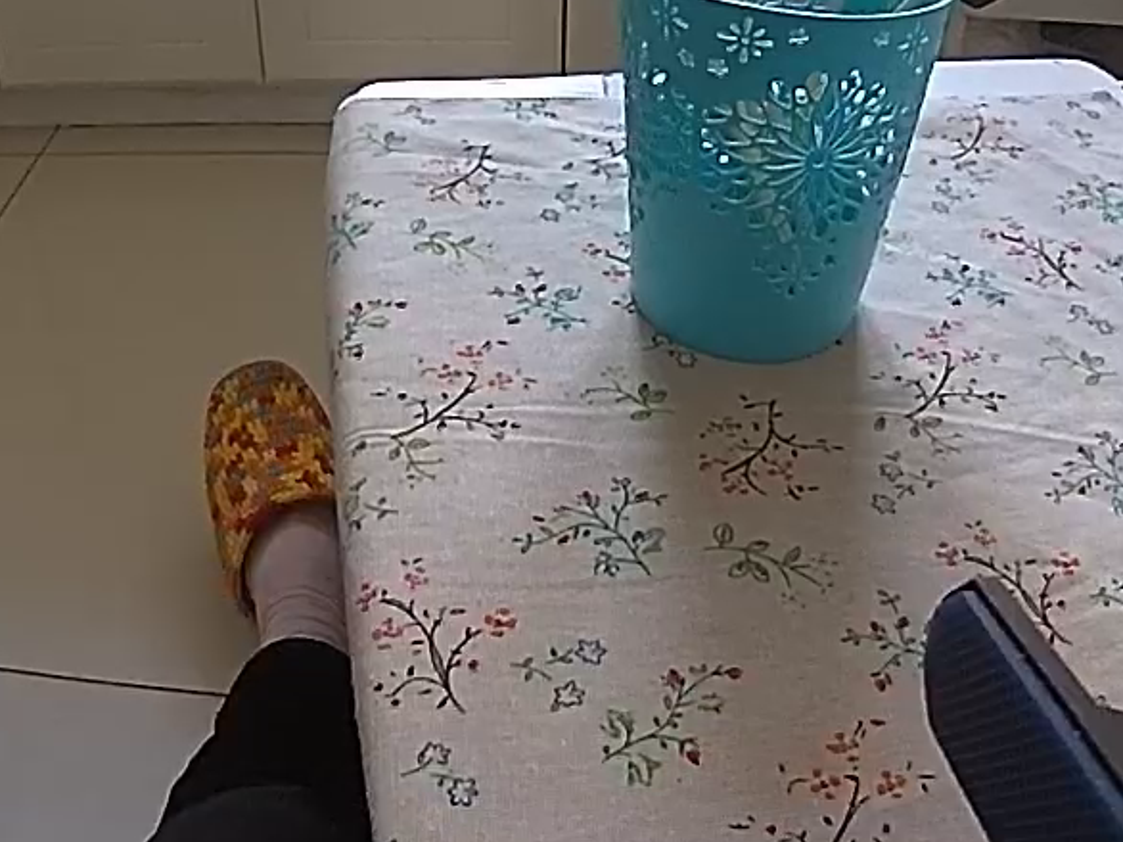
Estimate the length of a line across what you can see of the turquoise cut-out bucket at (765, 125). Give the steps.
Physical size ~ 11.2 cm
Opposite edges: (627, 139), (916, 118)
Apparent size = sqrt((916 - 627)**2 + (139 - 118)**2) = 290 px
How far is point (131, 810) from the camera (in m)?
0.751
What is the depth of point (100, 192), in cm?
140.0
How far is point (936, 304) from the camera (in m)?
0.504
